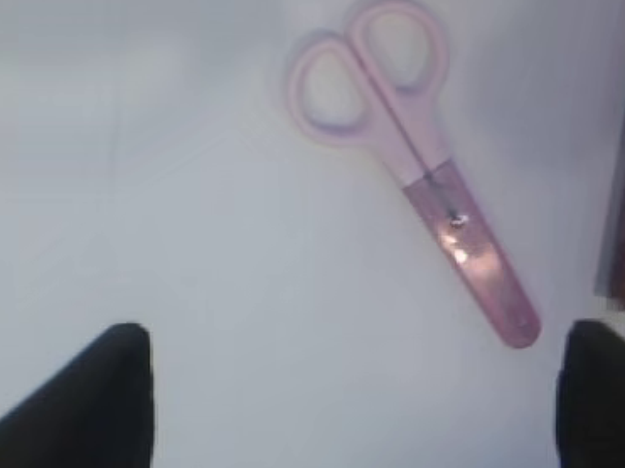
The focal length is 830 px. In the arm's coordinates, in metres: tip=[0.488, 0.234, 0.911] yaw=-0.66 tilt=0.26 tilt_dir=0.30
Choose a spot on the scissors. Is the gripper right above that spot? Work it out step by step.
Scissors: pixel (396, 125)
Where the gripper would land: (282, 193)
Offset right in the image ≈ 0.036 m
Offset up in the image ≈ 0.023 m
Image right, in the arm's axes = (cos(yaw), sin(yaw)) = (cos(-0.66), sin(-0.66)) = (0.790, -0.613)
Image up, in the arm's axes = (-sin(yaw), cos(yaw)) = (0.613, 0.790)
Move = offset right · image right + offset up · image up = 0.036 · (0.790, -0.613) + 0.023 · (0.613, 0.790) = (0.043, -0.004) m
New position = tip + move = (0.488, 0.234) + (0.043, -0.004) = (0.531, 0.230) m
Distance to move = √(0.043² + (-0.004)²) = 0.043 m
Lined up (within 0.02 m)? 0.043 ≥ 0.02, so no
